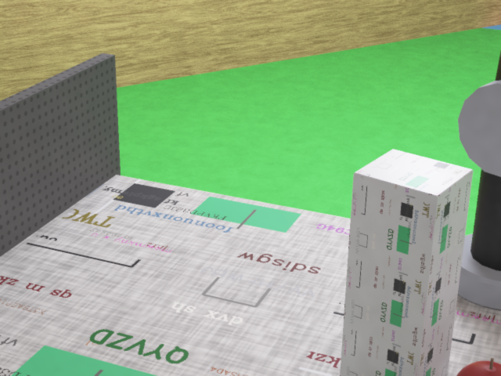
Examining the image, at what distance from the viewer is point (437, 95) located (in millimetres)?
3919

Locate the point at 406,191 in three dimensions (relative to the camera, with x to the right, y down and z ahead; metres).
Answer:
(0.127, 0.003, 0.731)

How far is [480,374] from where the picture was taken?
76.0cm

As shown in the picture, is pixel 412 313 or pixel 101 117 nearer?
pixel 412 313

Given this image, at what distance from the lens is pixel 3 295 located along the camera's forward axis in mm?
967

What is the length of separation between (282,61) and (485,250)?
3.468 m

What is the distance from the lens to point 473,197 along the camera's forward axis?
9.642 ft

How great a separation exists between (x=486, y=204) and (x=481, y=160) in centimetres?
5.8

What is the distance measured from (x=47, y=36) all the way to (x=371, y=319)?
3.134 metres

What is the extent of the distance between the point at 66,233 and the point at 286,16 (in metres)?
3.339

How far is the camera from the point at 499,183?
0.929 metres

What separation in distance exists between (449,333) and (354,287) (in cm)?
10.6

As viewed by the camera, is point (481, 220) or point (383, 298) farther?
point (481, 220)

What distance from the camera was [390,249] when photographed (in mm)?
759

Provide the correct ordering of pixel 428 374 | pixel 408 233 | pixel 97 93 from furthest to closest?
pixel 97 93 → pixel 428 374 → pixel 408 233

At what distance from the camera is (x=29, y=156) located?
106.6 centimetres

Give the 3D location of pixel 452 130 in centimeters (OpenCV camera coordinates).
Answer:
(78.8, -22.5, 351.7)

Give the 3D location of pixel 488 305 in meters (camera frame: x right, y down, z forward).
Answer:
(0.252, 0.124, 0.952)

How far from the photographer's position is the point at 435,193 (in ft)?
2.363

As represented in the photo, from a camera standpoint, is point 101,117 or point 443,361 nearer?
point 443,361

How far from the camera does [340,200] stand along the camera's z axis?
290.6 centimetres

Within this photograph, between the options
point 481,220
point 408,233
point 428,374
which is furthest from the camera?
point 481,220

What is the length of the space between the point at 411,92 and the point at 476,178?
3.145ft
